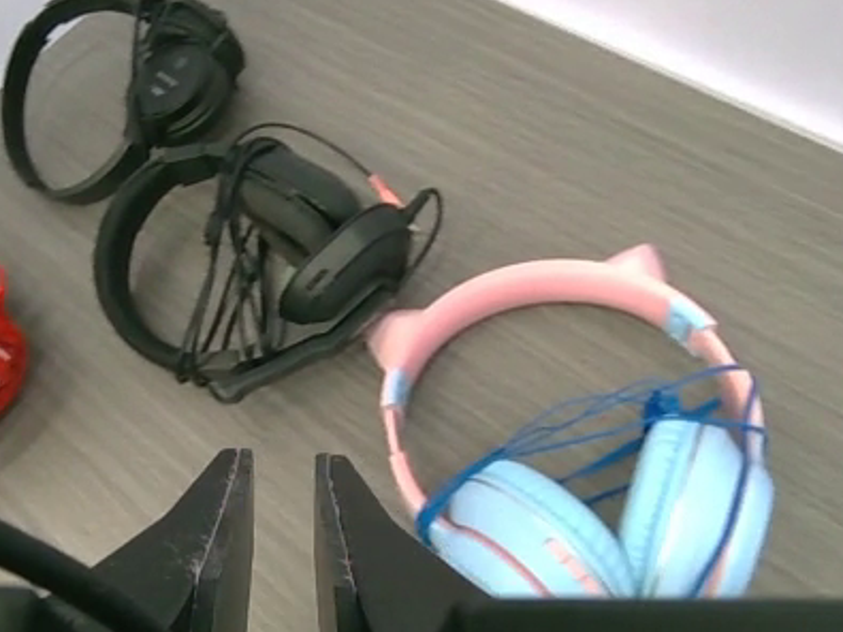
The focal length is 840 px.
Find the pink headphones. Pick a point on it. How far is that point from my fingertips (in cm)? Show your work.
Where the fingertips would meet: pixel (282, 476), depth ≈ 14.9 cm
Pink headphones: pixel (511, 526), depth ≈ 35.2 cm
Forward = object depth - fingertip depth = 35.2 - 14.9 = 20.3 cm
Right of the fingertips ≈ 9.3 cm
Down from the fingertips ≈ 4.6 cm
Distance = √(forward² + right² + down²) = √(20.3² + 9.3² + 4.6²) = 22.8 cm
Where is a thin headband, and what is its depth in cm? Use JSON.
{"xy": [628, 285], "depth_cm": 44.4}
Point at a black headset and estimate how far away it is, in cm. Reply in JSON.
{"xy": [282, 206], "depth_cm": 46.5}
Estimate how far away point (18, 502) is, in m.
0.494
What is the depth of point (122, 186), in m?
0.522
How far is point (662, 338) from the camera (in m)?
0.453
